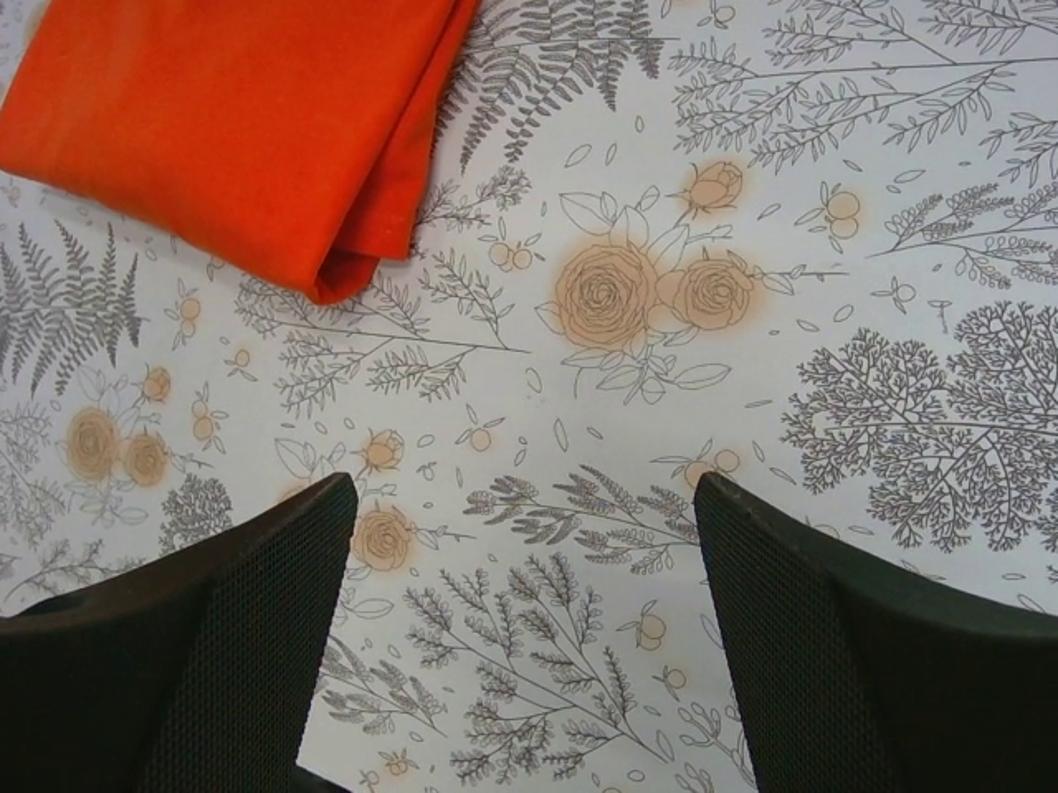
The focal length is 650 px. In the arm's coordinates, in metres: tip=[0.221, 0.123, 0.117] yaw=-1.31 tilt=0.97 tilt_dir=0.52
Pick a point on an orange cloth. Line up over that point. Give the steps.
Orange cloth: pixel (262, 128)
Spot straight below the gripper: (625, 468)
Error right in the image ≈ -0.141 m
Error up in the image ≈ 0.139 m
Image right, in the arm's axes = (cos(yaw), sin(yaw)) = (cos(-1.31), sin(-1.31)) = (0.258, -0.966)
Image up, in the arm's axes = (-sin(yaw), cos(yaw)) = (0.966, 0.258)
Move = error right × image right + error up × image up = -0.141 × (0.258, -0.966) + 0.139 × (0.966, 0.258) = (0.098, 0.172) m
Goal = tip + move = (0.221, 0.123) + (0.098, 0.172) = (0.319, 0.295) m
Distance to move = √(0.098² + 0.172²) = 0.198 m
Already lined up (within 0.02 m)? 0.198 ≥ 0.02, so no
